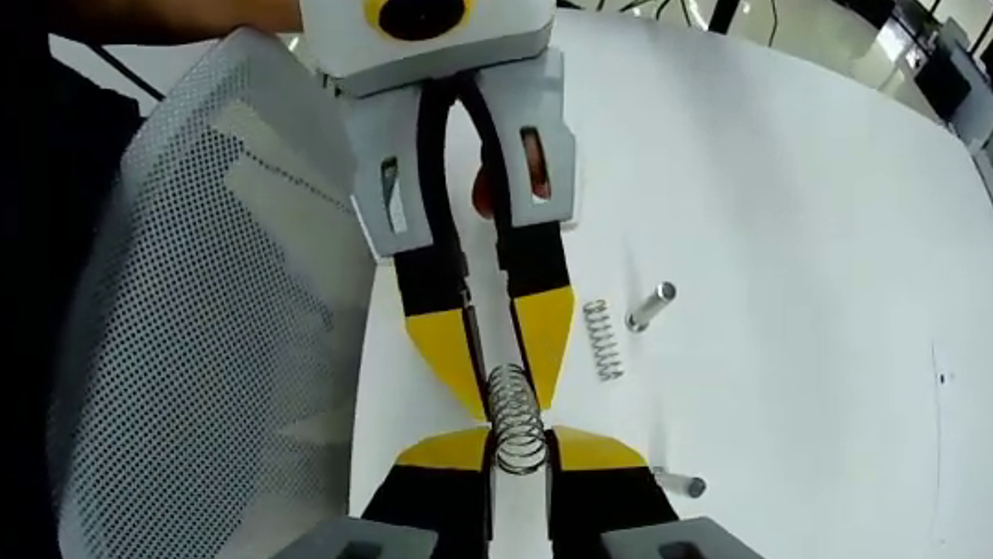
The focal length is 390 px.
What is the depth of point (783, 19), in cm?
207.5
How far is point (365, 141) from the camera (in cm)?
12.8
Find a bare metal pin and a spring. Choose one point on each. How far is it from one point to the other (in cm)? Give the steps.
Bare metal pin: pixel (637, 321), depth ≈ 24.5 cm
Spring: pixel (609, 363), depth ≈ 24.2 cm
Gap across the image ≈ 3.3 cm
Depth gap = 24.5 - 24.2 = 0.3 cm
Total distance = √(gap across the image² + depth gap²) = √(3.3² + 0.3²) = 3.3 cm
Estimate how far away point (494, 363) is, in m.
0.244
